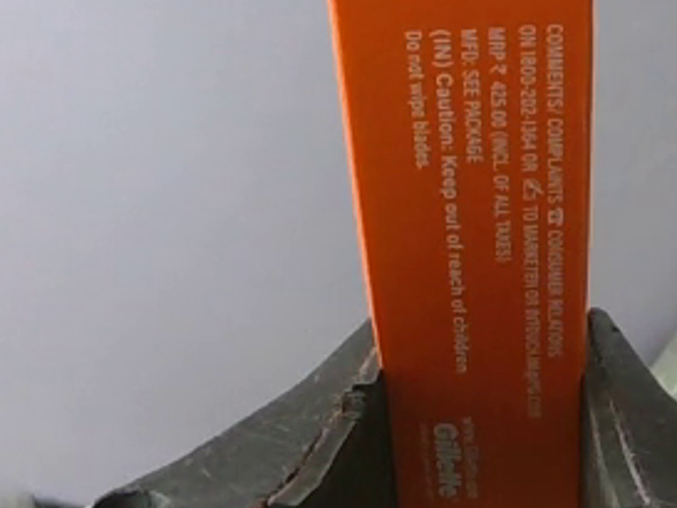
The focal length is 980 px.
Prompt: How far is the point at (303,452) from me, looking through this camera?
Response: 9.0 cm

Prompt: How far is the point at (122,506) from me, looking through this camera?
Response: 7.7 cm

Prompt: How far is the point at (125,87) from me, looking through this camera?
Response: 76.5 cm

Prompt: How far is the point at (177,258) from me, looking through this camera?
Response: 84.6 cm

